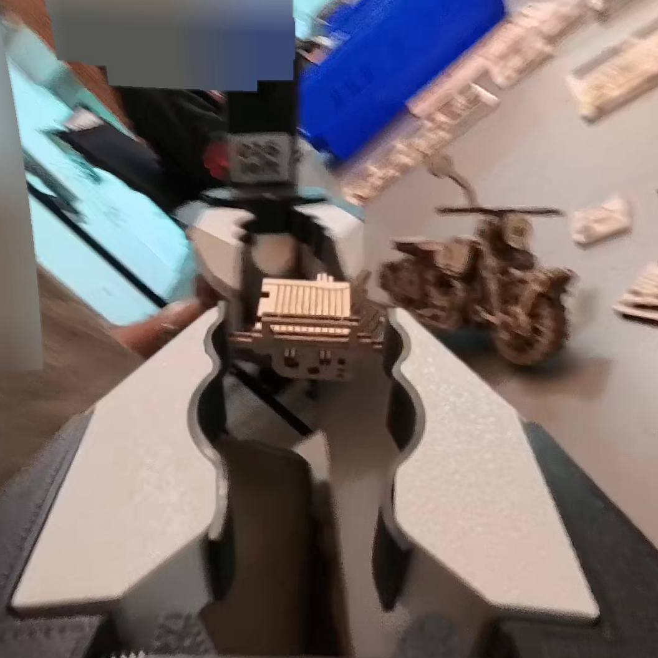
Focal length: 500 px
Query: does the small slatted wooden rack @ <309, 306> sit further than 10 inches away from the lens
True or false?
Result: False.
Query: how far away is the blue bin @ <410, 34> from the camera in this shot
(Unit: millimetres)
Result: It's roughly 630 millimetres from the lens.
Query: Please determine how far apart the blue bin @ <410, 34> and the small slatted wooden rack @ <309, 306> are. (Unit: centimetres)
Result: Approximately 60.5 centimetres.
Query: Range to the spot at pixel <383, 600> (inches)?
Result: 5.6 inches.
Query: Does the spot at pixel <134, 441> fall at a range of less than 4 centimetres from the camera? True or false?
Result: False.
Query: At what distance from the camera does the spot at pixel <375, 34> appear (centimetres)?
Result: It's 62.1 centimetres away.
